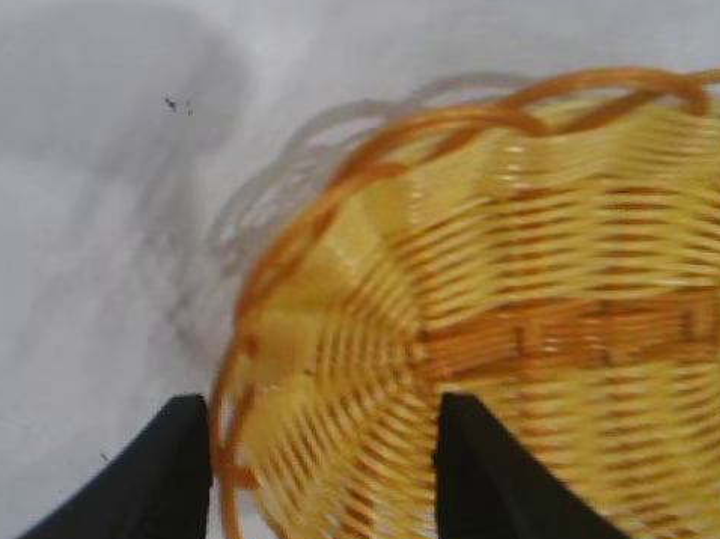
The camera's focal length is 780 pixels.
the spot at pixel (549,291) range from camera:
17.7 centimetres
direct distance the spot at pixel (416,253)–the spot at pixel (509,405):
4.4 centimetres
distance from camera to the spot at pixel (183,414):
11.0 centimetres
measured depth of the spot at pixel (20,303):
17.7 centimetres
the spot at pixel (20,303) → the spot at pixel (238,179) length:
5.8 centimetres
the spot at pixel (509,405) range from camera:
18.1 centimetres
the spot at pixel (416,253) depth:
16.6 centimetres
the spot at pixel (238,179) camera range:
18.1 centimetres
